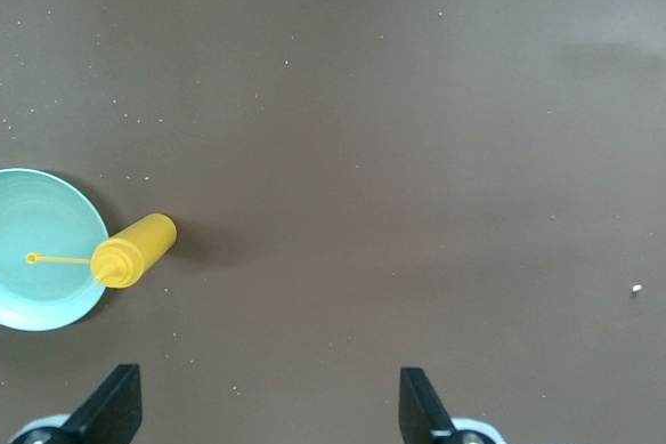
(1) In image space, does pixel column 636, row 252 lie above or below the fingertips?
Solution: above
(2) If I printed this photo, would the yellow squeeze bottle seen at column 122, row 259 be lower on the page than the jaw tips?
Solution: no
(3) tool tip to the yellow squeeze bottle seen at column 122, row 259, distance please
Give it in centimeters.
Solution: 27.5 cm
